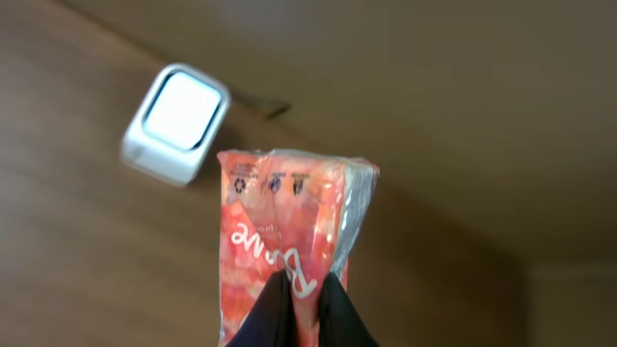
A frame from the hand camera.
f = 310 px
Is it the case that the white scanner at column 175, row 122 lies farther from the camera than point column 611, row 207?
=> no
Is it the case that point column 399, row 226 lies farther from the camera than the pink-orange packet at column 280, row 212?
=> yes
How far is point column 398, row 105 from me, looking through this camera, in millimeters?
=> around 430 mm
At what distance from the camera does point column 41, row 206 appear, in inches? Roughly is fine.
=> around 14 in
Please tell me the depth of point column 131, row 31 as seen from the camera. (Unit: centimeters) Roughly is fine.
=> around 44 cm
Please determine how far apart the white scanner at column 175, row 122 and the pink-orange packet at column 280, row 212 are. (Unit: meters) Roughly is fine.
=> around 0.33 m
